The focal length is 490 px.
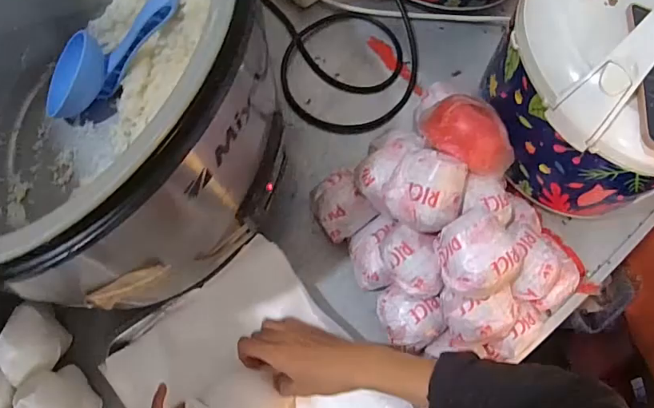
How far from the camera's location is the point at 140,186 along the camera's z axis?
0.278 metres

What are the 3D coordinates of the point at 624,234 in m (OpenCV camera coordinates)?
(0.398, 0.029, 0.575)

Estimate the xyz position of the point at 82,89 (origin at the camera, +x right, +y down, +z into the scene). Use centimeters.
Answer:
(-25.4, -12.6, 46.1)

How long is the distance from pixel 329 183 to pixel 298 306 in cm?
13.9

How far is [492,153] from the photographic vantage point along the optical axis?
18.68 inches

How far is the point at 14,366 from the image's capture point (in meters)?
0.457

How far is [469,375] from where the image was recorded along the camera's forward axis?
1.315ft

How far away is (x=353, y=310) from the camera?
21.52 inches

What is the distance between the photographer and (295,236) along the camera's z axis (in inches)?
22.95

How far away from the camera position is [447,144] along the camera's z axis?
487 mm

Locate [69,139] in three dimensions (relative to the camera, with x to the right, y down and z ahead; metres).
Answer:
(-0.288, -0.081, 0.497)

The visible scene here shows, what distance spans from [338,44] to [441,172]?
298mm

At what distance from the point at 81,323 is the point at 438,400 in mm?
435

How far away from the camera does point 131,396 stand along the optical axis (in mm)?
511

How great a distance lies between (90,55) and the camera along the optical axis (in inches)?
17.75
